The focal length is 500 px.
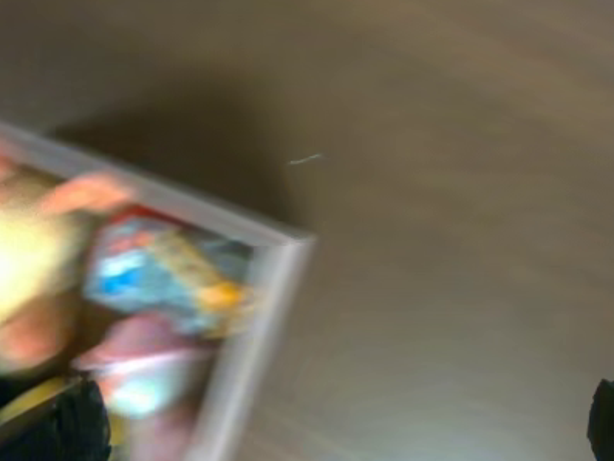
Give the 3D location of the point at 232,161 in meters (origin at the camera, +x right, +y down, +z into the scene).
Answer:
(-0.046, -0.043, 0.319)

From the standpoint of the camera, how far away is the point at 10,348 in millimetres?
271

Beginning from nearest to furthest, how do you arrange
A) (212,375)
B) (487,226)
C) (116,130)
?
1. (212,375)
2. (487,226)
3. (116,130)

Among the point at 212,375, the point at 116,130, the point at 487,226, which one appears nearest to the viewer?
the point at 212,375

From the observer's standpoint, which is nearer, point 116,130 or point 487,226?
point 487,226

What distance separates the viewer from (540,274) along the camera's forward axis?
0.30m

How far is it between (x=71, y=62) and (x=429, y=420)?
318 millimetres

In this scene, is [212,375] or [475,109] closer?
[212,375]

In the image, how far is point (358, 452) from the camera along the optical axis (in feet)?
1.03

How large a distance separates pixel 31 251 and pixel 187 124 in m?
0.12

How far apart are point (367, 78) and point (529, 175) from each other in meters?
0.12

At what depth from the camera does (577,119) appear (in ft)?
0.98

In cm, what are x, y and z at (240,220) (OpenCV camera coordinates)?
(-4.1, -0.6, 31.8)

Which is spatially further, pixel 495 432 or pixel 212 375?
pixel 495 432

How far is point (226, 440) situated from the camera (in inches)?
12.61

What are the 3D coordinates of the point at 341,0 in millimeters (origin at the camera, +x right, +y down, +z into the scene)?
(22, -145, 313)

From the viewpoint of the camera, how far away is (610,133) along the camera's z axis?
0.978ft

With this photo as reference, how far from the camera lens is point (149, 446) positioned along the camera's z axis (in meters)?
0.27

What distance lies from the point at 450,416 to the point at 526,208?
0.14 metres

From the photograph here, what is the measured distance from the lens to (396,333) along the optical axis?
0.31 metres

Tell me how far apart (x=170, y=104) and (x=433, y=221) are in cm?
18.1

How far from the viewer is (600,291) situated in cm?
29.8

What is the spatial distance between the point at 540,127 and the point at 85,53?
291 mm
